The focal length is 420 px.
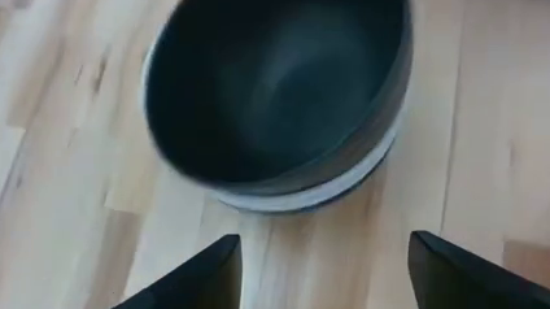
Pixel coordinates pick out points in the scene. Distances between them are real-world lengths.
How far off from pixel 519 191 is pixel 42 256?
1.188ft

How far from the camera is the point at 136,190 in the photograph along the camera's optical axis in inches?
13.18

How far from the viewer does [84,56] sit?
1.267 ft

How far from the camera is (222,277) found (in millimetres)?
84

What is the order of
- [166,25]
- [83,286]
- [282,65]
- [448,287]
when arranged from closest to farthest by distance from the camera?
[448,287], [166,25], [282,65], [83,286]

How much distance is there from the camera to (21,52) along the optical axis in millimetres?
397

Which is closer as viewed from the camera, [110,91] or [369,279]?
[369,279]

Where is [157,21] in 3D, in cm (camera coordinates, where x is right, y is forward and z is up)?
(-10.6, 38.9, 12.0)

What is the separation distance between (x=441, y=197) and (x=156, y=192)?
0.216 metres

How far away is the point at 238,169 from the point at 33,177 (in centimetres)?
20.9

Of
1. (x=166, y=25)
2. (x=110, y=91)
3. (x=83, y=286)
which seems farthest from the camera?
(x=110, y=91)

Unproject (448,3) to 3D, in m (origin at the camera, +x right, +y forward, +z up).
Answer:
(0.145, 0.354, 0.126)

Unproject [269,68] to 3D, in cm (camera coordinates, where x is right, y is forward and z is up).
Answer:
(-0.4, 27.5, 5.5)

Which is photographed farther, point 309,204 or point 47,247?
point 47,247

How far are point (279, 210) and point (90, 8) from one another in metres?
0.305

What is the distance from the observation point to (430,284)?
3.57 inches

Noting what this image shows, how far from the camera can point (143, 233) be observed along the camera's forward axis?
322 mm

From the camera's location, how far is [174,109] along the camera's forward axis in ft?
0.793

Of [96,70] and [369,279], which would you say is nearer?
[369,279]

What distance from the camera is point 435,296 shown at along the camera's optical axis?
3.48 inches

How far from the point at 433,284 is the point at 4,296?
344 mm

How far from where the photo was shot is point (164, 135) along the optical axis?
0.744 feet

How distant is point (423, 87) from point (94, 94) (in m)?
0.277
